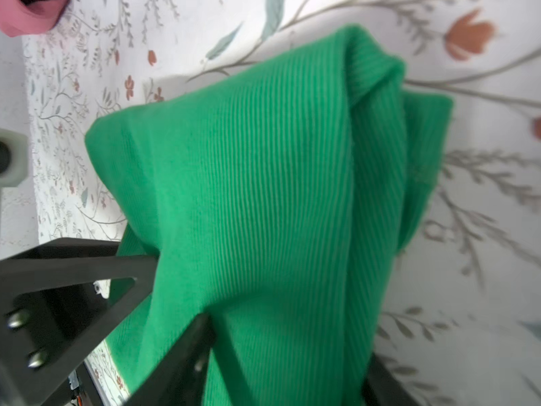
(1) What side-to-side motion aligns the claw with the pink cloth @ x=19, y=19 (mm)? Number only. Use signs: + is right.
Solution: -274
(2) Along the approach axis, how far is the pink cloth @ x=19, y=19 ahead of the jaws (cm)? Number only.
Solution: 24.7
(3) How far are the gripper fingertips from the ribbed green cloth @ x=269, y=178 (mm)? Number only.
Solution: 60
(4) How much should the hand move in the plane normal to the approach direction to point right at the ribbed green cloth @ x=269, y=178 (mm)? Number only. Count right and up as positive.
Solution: (1, 59)
